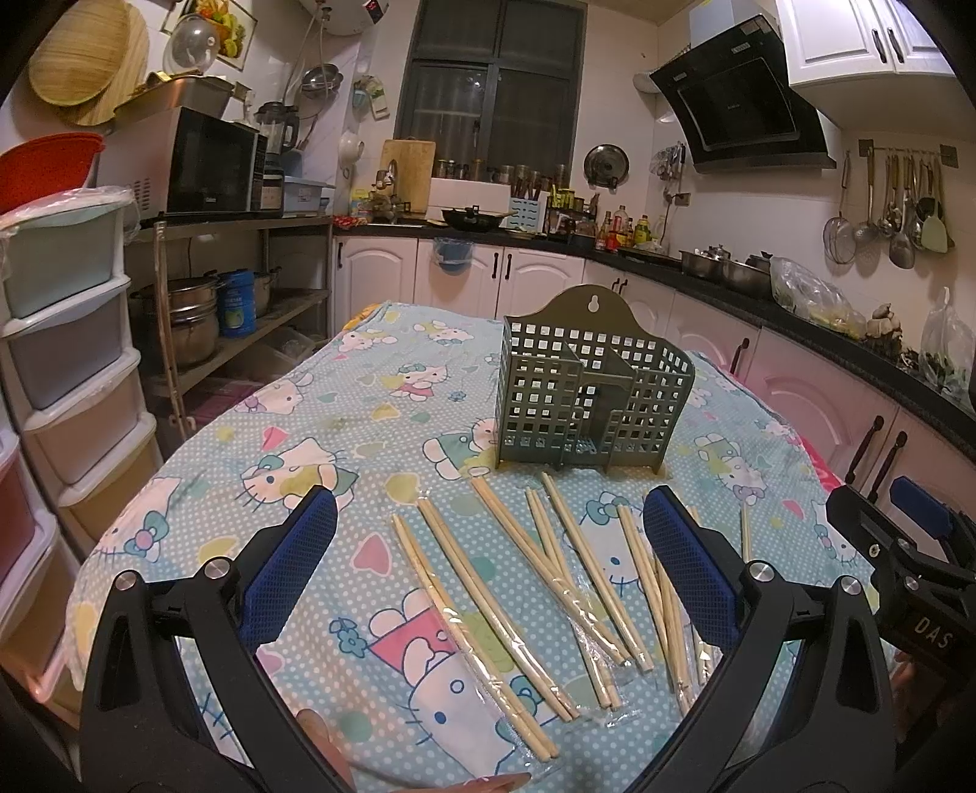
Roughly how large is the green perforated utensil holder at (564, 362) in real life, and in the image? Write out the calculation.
True size ≈ 17.6 cm
Edges: (589, 466), (604, 287)
Size in pixels = √((604 − 589)² + (466 − 287)²) = 180 px
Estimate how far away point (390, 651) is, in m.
0.16
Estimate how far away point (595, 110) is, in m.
1.87
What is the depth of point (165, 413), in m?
0.66
